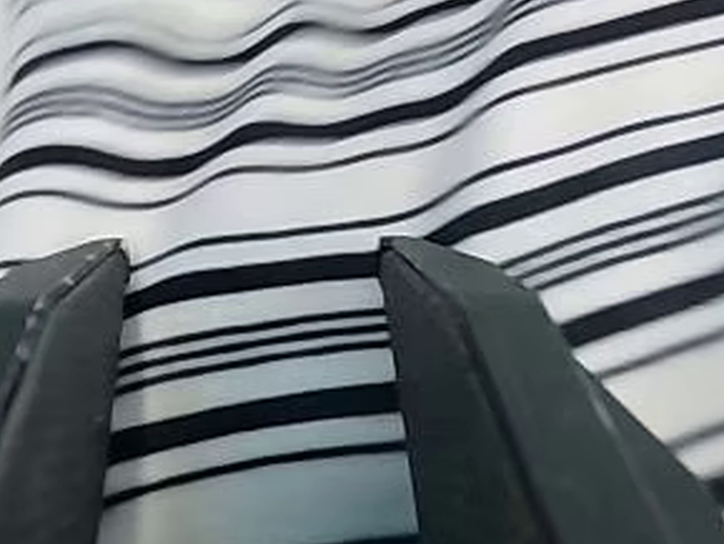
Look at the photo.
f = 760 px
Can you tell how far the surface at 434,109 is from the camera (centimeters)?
11.4 centimeters
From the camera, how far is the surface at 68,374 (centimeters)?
6.9 centimeters
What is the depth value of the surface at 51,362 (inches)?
2.6 inches
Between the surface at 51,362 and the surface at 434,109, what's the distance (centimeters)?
7.0 centimeters
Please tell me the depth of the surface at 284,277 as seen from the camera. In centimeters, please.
10.1 centimeters
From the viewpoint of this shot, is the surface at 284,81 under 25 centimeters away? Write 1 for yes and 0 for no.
1
